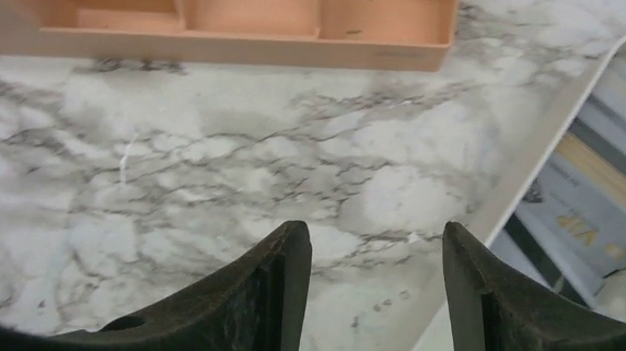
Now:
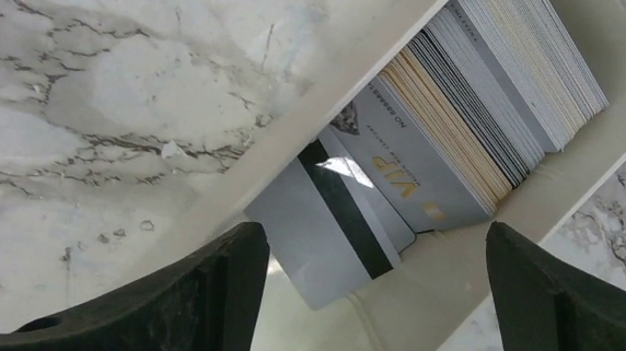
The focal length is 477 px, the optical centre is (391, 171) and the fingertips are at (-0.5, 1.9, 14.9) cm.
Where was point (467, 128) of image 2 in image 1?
[625, 178]
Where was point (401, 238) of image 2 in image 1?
[592, 283]
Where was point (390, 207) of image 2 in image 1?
[577, 258]
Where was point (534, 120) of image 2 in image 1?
out of view
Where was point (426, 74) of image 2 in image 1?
[586, 147]
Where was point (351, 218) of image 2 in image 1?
[550, 271]
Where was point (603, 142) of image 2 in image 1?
out of view
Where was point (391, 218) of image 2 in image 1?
[580, 267]
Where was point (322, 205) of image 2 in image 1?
[526, 264]
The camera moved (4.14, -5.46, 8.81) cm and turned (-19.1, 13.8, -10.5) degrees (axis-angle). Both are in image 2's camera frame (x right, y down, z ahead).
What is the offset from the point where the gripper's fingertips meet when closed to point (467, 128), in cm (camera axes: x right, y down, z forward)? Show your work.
Match in image 1: (625, 178)
Lens distortion: small
With the camera's turn undone = (625, 178) rotated by (19.1, -13.8, 10.5) degrees = (510, 52)
Parallax in y = 52 - 128 = -76 px
Pixels from centre = 52 - 171 = -119 px
Depth = (focal length * move down - pixels from centre * move ahead) / parallax = (477 * (-5.46) - (-119) * 8.81) / (-76) = (-2604.42 - (-1048.39)) / (-76) = -1556.03 / (-76) = 20.5 cm
Right of the camera = (x - centre x) * depth / focal length = (467 - 391) * 20.5 / 477 = 3.3 cm
Down from the camera = (y - centre y) * depth / focal length = (128 - 171) * 20.5 / 477 = -1.8 cm
Offset = (right, down, depth) - fingertips = (3.3, -1.8, 20.5) - (-0.5, 1.9, 14.9) = (3.8, -3.7, 5.6) cm
Between the fingers? no
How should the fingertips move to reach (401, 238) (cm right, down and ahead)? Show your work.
Match in image 1: (592, 283)
Lens distortion: small
With the camera's turn undone = (592, 283) rotated by (19.1, -13.8, 10.5) degrees = (456, 142)
Parallax in y = 142 - 238 = -96 px
Pixels from centre = 142 - 171 = -29 px
Depth = (focal length * move down - pixels from centre * move ahead) / parallax = (477 * (-5.46) - (-29) * 8.81) / (-96) = (-2604.42 - (-255.49)) / (-96) = -2348.93 / (-96) = 24.5 cm
Right of the camera = (x - centre x) * depth / focal length = (401 - 391) * 24.5 / 477 = 0.5 cm
Down from the camera = (y - centre y) * depth / focal length = (238 - 171) * 24.5 / 477 = 3.4 cm
Offset = (right, down, depth) - fingertips = (0.5, 3.4, 24.5) - (-0.5, 1.9, 14.9) = (1.0, 1.5, 9.6) cm
Between the fingers? no
